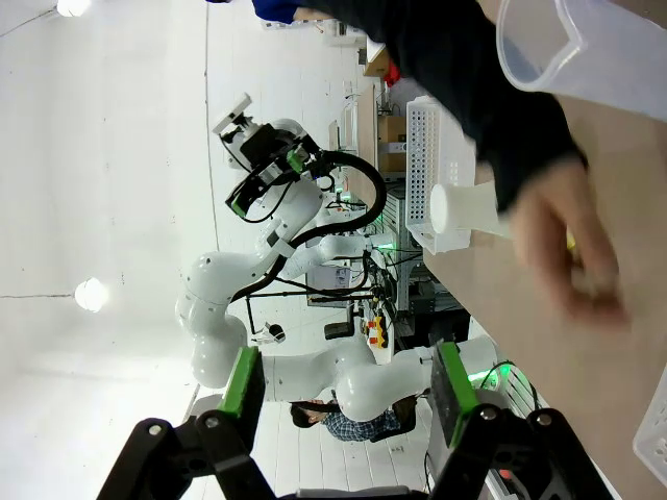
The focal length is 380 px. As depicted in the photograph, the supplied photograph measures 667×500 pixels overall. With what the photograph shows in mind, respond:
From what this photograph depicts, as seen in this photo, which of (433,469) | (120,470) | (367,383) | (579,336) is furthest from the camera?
(433,469)

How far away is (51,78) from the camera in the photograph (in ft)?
10.065

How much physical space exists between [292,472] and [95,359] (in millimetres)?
2620

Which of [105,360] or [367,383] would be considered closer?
[367,383]

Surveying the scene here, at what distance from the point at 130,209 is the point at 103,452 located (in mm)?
2558

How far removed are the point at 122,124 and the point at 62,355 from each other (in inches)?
107.50

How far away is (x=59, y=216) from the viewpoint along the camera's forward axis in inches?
140.68

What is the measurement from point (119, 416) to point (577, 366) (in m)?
3.606

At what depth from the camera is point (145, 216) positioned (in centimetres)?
382.4

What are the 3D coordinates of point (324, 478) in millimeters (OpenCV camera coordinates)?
(-78, 1610, 2431)

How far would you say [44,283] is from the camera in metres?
3.722

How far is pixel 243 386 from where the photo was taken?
0.119 meters

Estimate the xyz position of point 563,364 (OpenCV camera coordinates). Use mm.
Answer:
(286, 134, 403)

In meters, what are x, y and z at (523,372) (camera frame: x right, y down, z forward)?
(0.281, 0.171, 0.499)

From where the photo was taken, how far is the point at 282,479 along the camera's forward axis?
2406 mm

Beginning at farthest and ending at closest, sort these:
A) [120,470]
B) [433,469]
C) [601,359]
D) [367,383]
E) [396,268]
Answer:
[396,268] → [433,469] → [367,383] → [601,359] → [120,470]

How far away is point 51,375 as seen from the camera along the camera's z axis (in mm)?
3186

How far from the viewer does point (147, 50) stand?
326.5 cm

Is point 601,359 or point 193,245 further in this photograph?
point 193,245

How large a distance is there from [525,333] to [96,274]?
4.603 metres

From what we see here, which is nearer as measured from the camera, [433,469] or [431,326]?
[433,469]

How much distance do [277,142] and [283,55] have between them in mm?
3640

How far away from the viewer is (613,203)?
0.309 meters
